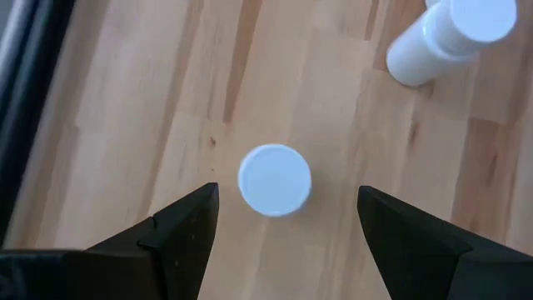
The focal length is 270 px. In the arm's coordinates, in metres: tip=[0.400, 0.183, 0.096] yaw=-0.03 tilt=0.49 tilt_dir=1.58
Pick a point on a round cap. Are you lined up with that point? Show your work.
Round cap: pixel (275, 172)
Spot straight below the gripper: (290, 198)
Gap right in the picture ~ -0.007 m
Gap up in the picture ~ 0.013 m
Picture right, in the arm's axes = (cos(yaw), sin(yaw)) = (cos(-0.03), sin(-0.03)) = (1.000, -0.030)
Picture up, in the arm's axes = (-sin(yaw), cos(yaw)) = (0.030, 1.000)
Move = gap right * picture right + gap up * picture up = -0.007 * (1.000, -0.030) + 0.013 * (0.030, 1.000) = (-0.007, 0.013) m
Goal = tip + move = (0.400, 0.183) + (-0.007, 0.013) = (0.393, 0.196) m
Distance to move = sqrt((-0.007)**2 + 0.013**2) = 0.015 m
Lined up (within 0.02 m)? 0.015 < 0.02, so yes
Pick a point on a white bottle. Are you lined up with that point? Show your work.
White bottle: pixel (461, 25)
Spot straight below the gripper: (290, 198)
Gap right in the picture ~ 0.090 m
Gap up in the picture ~ 0.089 m
Picture right, in the arm's axes = (cos(yaw), sin(yaw)) = (cos(-0.03), sin(-0.03)) = (1.000, -0.030)
Picture up, in the arm's axes = (-sin(yaw), cos(yaw)) = (0.030, 1.000)
Move = gap right * picture right + gap up * picture up = 0.090 * (1.000, -0.030) + 0.089 * (0.030, 1.000) = (0.093, 0.086) m
Goal = tip + move = (0.400, 0.183) + (0.093, 0.086) = (0.493, 0.269) m
Distance to move = sqrt(0.093**2 + 0.086**2) = 0.127 m
Lined up (within 0.02 m)? 0.127 >= 0.02, so no
